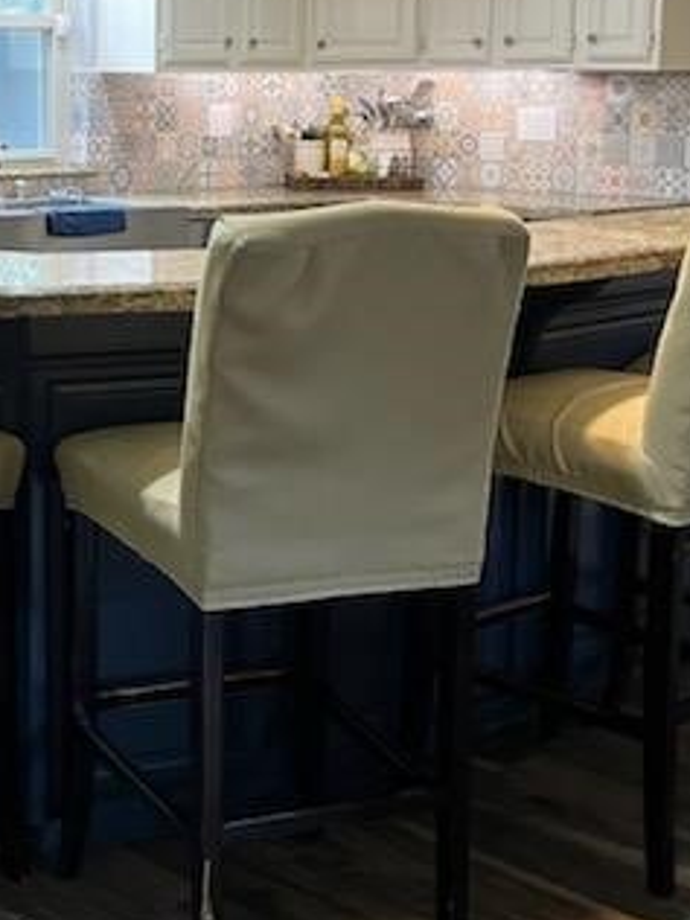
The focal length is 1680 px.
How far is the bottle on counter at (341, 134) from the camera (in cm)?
664.5
